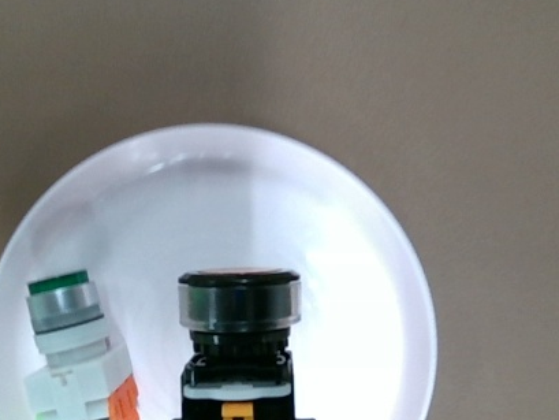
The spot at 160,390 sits 22 cm from the camera.
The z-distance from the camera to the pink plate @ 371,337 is 23 cm.
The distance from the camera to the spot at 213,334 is 13 cm.
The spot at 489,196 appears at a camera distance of 24 cm.
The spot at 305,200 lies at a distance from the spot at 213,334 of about 10 cm.
